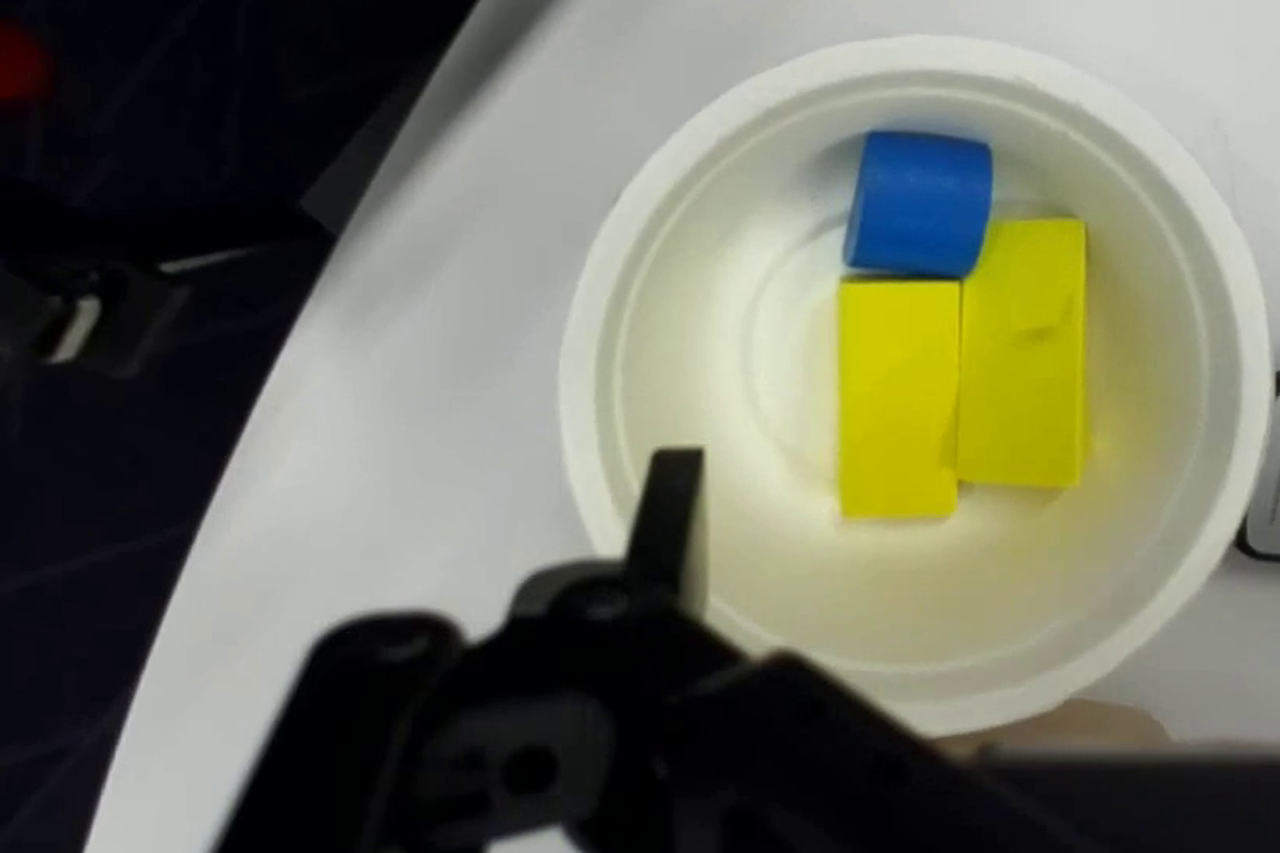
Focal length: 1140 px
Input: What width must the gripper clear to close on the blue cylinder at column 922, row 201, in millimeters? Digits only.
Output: 31
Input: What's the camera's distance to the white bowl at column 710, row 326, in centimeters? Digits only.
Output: 29.1
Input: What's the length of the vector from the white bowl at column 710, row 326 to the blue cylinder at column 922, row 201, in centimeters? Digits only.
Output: 6.4
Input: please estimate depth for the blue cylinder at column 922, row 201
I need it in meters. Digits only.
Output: 0.264
